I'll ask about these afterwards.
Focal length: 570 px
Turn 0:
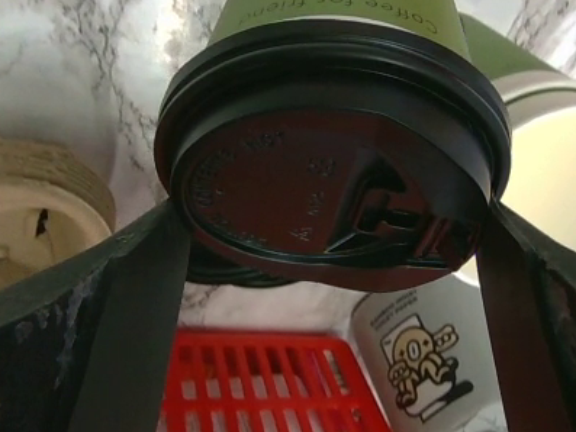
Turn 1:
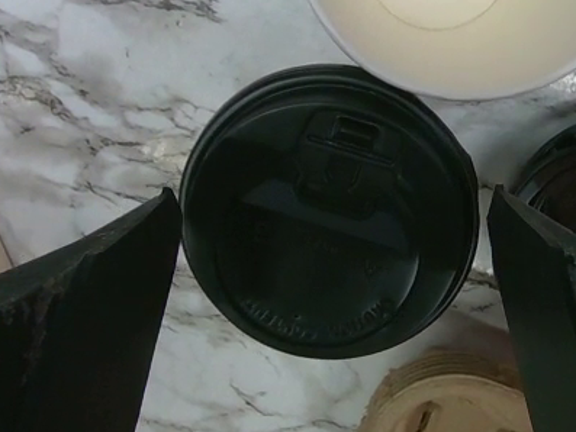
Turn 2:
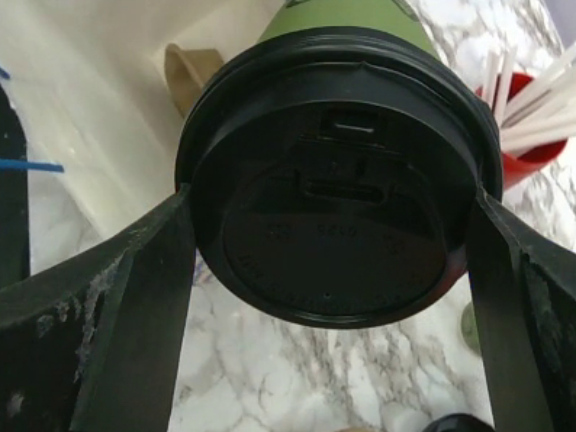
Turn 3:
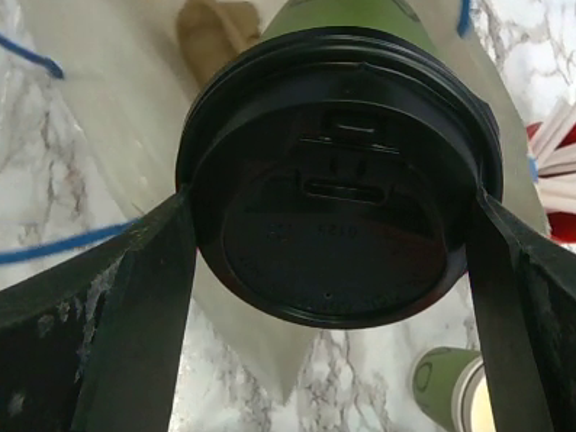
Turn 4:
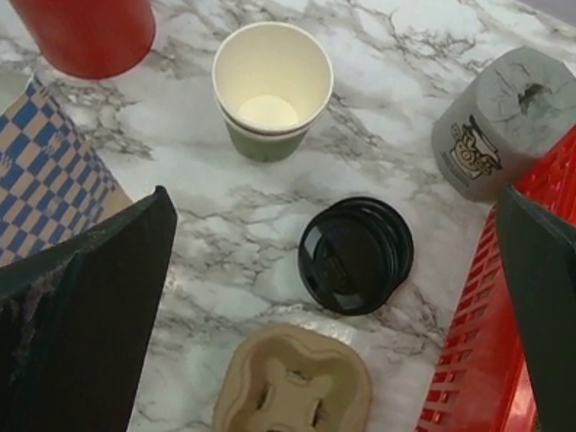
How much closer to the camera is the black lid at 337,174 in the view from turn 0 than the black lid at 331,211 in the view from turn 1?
1.2 inches.
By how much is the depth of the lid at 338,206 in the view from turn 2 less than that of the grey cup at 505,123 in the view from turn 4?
12.3 inches.
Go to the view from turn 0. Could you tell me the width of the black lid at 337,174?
About 3.2 inches.
